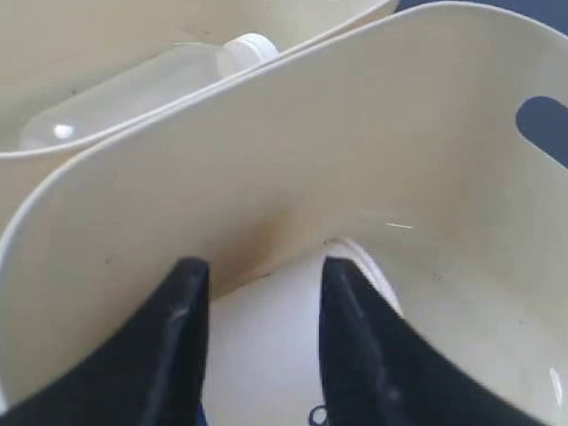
| TCP line-up move for the white paper cup (mm; count right and up as positive) | -1, -109 |
| the white paper cup approach depth from the gripper tips (mm) | 85 |
